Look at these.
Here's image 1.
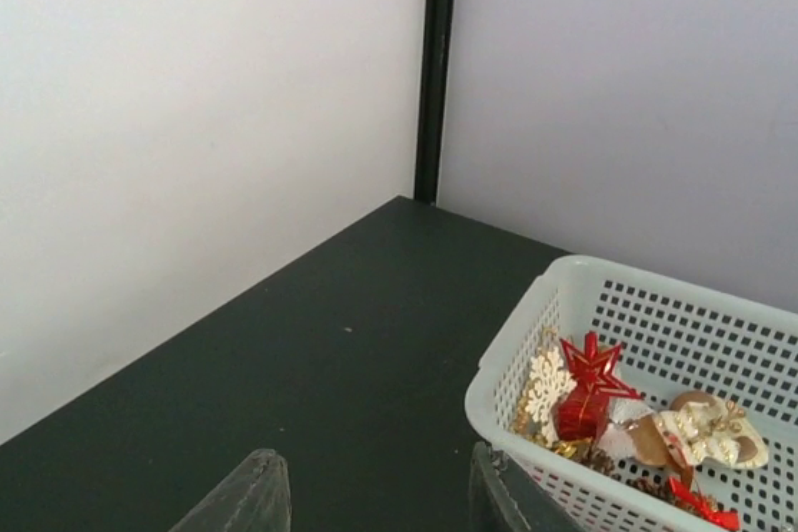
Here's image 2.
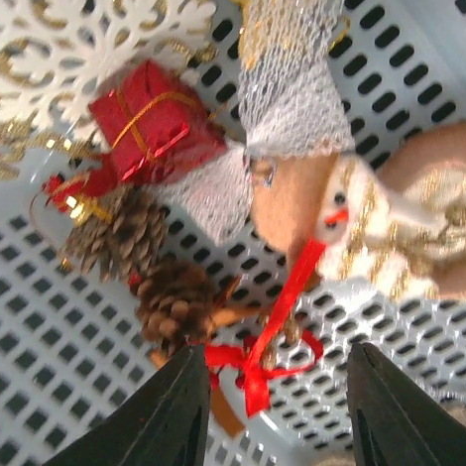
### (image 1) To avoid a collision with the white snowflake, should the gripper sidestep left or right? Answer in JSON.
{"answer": "left"}

